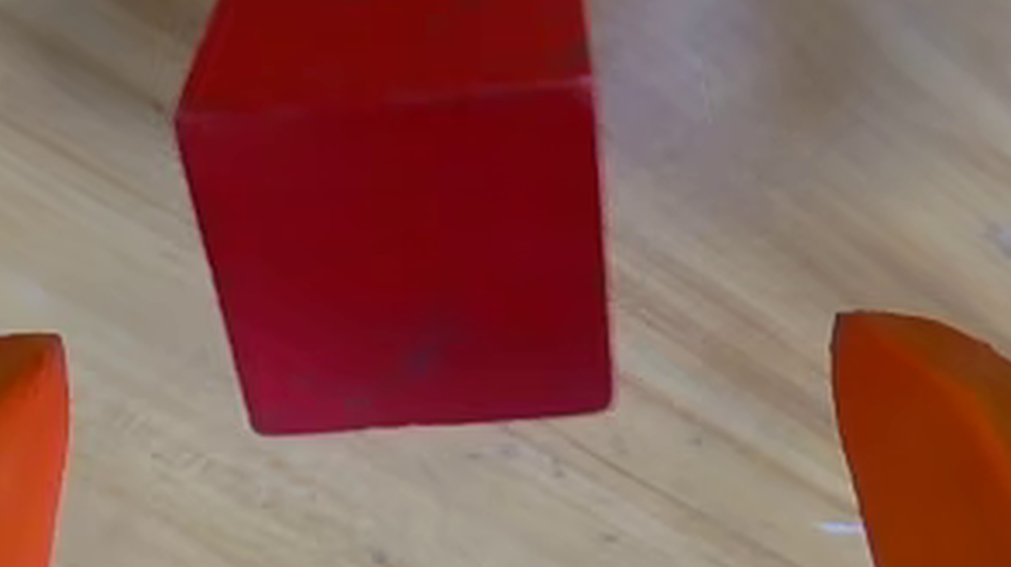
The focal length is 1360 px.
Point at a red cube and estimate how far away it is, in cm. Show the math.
Position in the image: (404, 183)
Opposite edges: (195, 199), (599, 168)
Apparent size = √((599 − 195)² + (199 − 168)²) = 405 px
Real size ≈ 3.8 cm
Depth = focal length × real size ÷ apparent size = 1360 × 3.8 ÷ 405 = 12.8 cm
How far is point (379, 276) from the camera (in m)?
0.133
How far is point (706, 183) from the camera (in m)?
0.172
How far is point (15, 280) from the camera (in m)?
0.189
